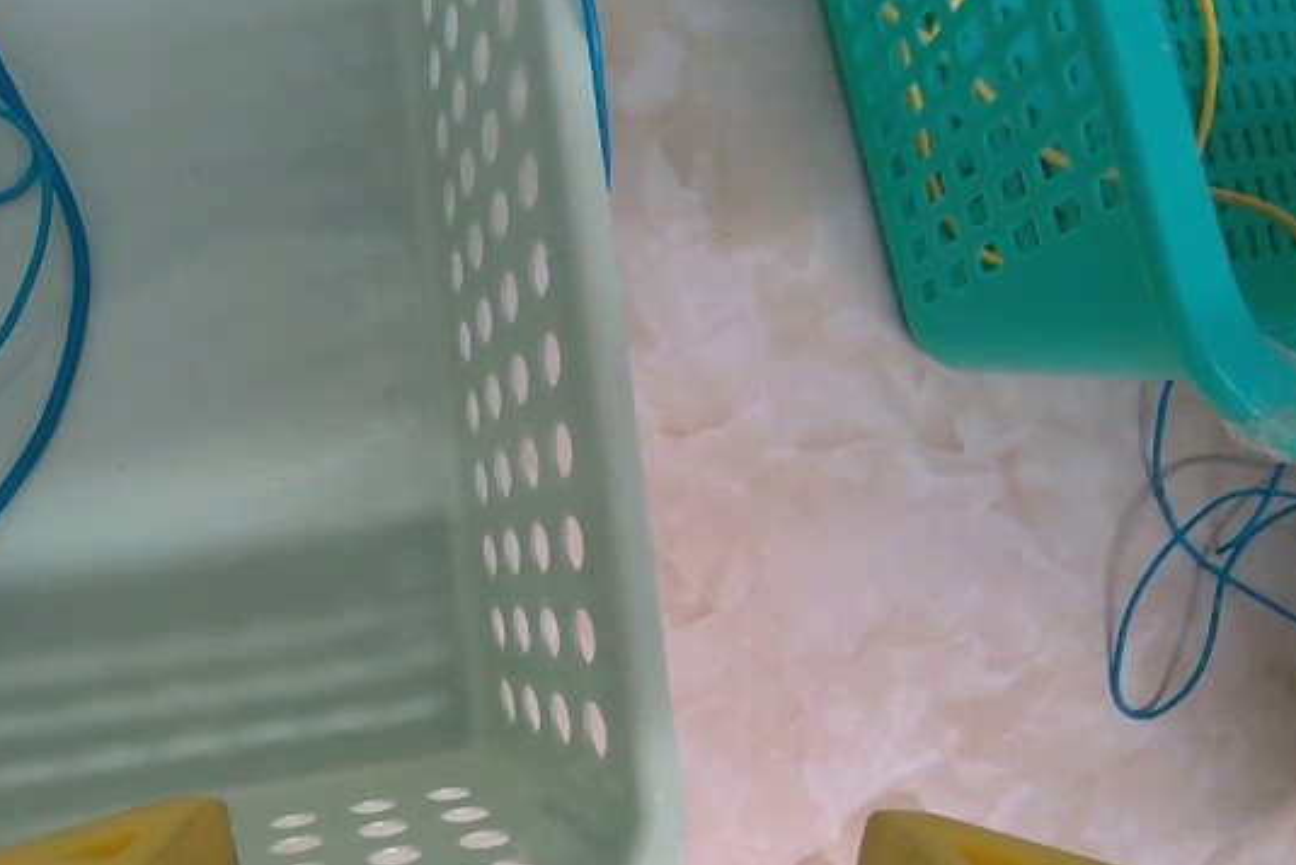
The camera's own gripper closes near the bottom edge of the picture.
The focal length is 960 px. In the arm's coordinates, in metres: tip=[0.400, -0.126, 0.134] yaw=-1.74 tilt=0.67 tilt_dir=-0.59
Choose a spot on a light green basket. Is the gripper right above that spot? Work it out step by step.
Light green basket: pixel (318, 575)
Spot straight below the gripper: (381, 739)
Error right in the picture ≈ -0.014 m
Error up in the picture ≈ 0.035 m
Picture right, in the arm's axes = (cos(yaw), sin(yaw)) = (cos(-1.74), sin(-1.74)) = (-0.168, -0.986)
Picture up, in the arm's axes = (-sin(yaw), cos(yaw)) = (0.986, -0.168)
Move = error right × picture right + error up × picture up = -0.014 × (-0.168, -0.986) + 0.035 × (0.986, -0.168) = (0.037, 0.008) m
New position = tip + move = (0.400, -0.126) + (0.037, 0.008) = (0.437, -0.118) m
Length of the move = √(0.037² + 0.008²) = 0.038 m
Lined up (within 0.02 m)? 0.038 ≥ 0.02, so no
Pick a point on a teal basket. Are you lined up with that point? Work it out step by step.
Teal basket: pixel (1018, 49)
Spot straight below the gripper: (381, 739)
Error right in the picture ≈ 0.106 m
Error up in the picture ≈ 0.133 m
Picture right, in the arm's axes = (cos(yaw), sin(yaw)) = (cos(-1.74), sin(-1.74)) = (-0.168, -0.986)
Picture up, in the arm's axes = (-sin(yaw), cos(yaw)) = (0.986, -0.168)
Move = error right × picture right + error up × picture up = 0.106 × (-0.168, -0.986) + 0.133 × (0.986, -0.168) = (0.113, -0.127) m
New position = tip + move = (0.400, -0.126) + (0.113, -0.127) = (0.513, -0.253) m
Length of the move = √(0.113² + (-0.127)²) = 0.170 m
Lined up (within 0.02 m)? 0.170 ≥ 0.02, so no
